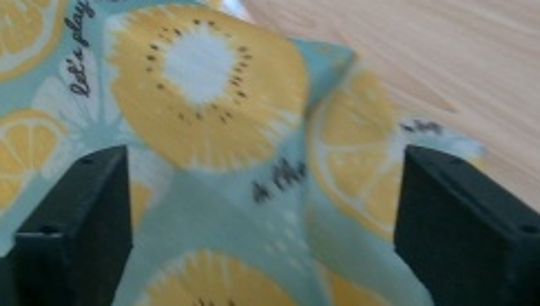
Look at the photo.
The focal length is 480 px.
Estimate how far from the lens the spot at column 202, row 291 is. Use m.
~0.170 m
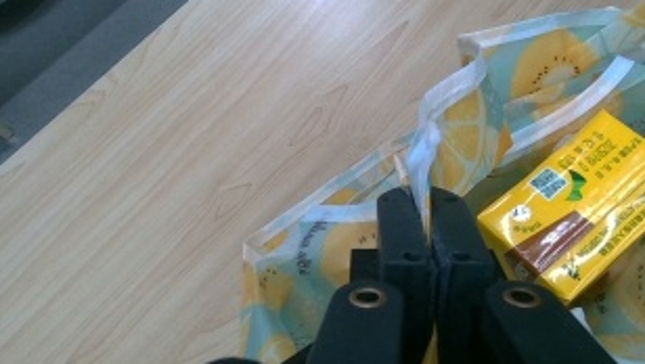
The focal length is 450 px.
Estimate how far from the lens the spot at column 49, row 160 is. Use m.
~0.372 m
